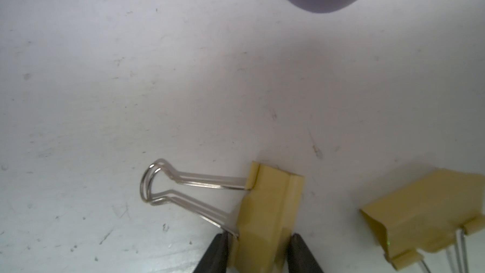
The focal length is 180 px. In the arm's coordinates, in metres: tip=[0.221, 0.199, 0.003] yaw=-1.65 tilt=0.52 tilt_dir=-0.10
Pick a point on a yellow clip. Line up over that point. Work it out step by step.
Yellow clip: pixel (261, 233)
Where the gripper would land: (256, 242)
Error right in the image ≈ 0.002 m
Error up in the image ≈ 0.011 m
Image right, in the arm's axes = (cos(yaw), sin(yaw)) = (cos(-1.65), sin(-1.65)) = (-0.079, -0.997)
Image up, in the arm's axes = (-sin(yaw), cos(yaw)) = (0.997, -0.079)
Move = error right · image right + error up · image up = 0.002 · (-0.079, -0.997) + 0.011 · (0.997, -0.079) = (0.011, -0.003) m
Goal = tip + move = (0.221, 0.199) + (0.011, -0.003) = (0.232, 0.196) m
Distance to move = √(0.011² + (-0.003)²) = 0.011 m
Lined up to begin with (within 0.02 m)? 0.011 < 0.02, so yes
